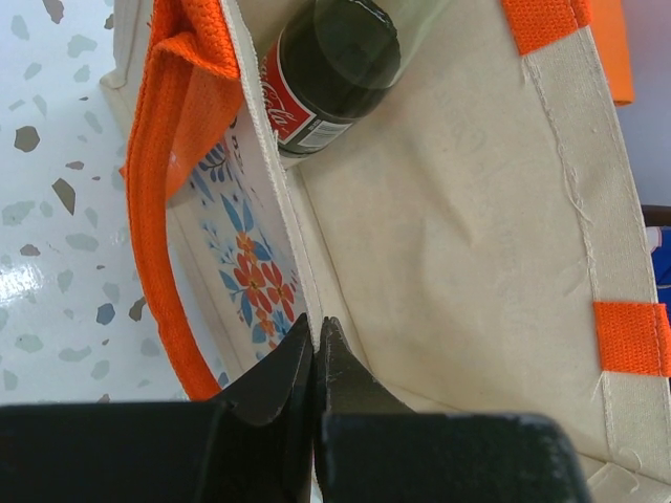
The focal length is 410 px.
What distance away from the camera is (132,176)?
13.0 centimetres

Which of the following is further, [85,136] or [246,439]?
[85,136]

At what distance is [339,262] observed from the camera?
374mm

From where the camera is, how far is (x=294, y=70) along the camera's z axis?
0.205 meters

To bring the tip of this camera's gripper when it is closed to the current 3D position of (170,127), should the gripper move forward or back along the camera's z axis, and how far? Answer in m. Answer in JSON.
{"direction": "back", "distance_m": 0.026}

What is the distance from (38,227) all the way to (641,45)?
825mm

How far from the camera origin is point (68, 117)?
0.299 metres

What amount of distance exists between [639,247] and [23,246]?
379 mm

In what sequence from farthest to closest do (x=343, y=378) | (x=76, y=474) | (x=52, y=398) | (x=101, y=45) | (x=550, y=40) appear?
(x=101, y=45), (x=52, y=398), (x=550, y=40), (x=343, y=378), (x=76, y=474)

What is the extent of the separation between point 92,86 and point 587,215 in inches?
13.78

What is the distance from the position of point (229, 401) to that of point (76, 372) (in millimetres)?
283

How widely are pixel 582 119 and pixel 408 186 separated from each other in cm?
12.5

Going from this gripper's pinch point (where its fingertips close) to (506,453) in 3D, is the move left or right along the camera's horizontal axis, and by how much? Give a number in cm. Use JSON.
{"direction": "right", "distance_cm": 2.1}

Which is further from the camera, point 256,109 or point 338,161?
point 338,161

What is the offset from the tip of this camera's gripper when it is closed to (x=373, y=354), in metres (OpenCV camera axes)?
(0.037, 0.066, 0.223)

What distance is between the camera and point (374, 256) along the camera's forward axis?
1.135ft

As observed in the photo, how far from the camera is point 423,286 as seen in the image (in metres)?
0.313

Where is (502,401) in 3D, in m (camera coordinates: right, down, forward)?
(0.110, 0.101, 0.279)

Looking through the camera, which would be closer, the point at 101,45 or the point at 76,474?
the point at 76,474

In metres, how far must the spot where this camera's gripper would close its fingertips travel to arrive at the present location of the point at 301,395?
0.069

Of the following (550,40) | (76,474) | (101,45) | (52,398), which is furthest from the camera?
(101,45)

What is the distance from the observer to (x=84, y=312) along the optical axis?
0.295 metres

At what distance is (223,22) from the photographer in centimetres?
9.2

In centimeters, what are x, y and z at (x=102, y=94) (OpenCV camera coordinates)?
(-18.5, -12.3, 31.1)

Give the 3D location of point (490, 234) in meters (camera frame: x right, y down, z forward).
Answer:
(0.094, -0.013, 0.260)

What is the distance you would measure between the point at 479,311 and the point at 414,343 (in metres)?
0.075

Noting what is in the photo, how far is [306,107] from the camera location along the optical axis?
21.2 cm
